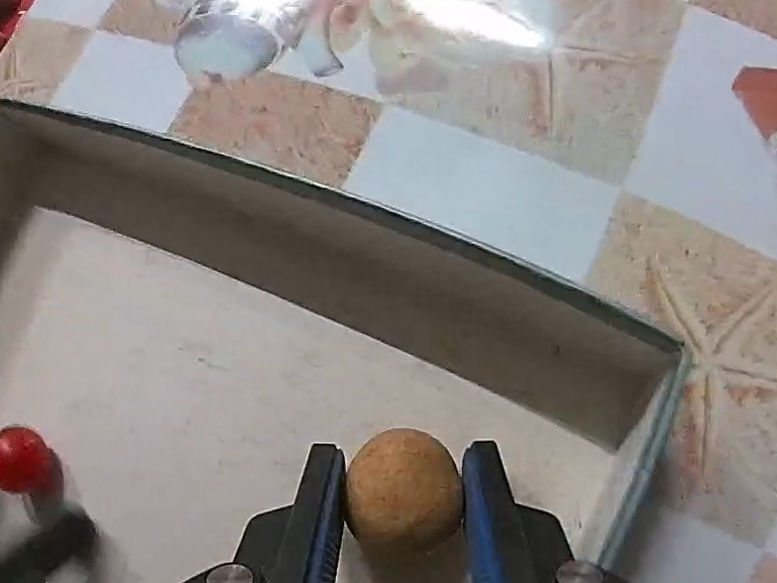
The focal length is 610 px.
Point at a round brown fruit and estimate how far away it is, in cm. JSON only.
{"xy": [402, 500], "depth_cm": 10.9}
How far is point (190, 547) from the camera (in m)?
0.139
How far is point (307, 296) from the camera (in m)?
0.148
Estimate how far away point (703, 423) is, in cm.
12.2
